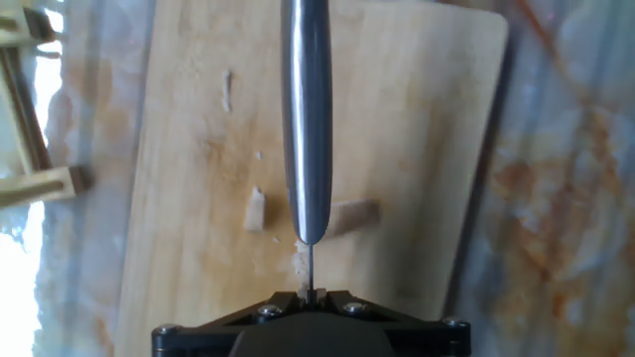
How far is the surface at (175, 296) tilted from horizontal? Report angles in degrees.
2

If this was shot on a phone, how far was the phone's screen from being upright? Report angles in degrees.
80

